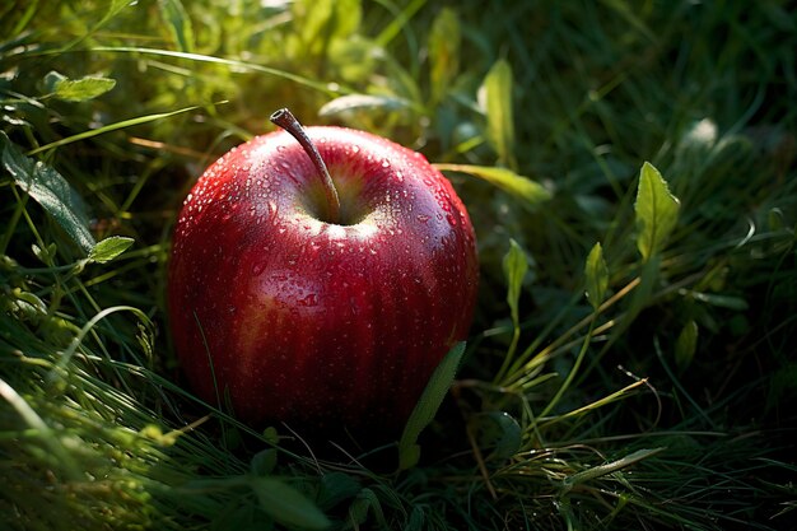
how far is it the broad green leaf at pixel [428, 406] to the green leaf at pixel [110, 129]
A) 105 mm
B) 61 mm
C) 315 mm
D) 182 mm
A)
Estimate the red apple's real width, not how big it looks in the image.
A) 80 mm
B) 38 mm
A)
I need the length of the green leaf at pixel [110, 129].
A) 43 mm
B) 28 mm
A)
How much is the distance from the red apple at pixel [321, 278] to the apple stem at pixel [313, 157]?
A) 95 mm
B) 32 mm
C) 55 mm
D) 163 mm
B)
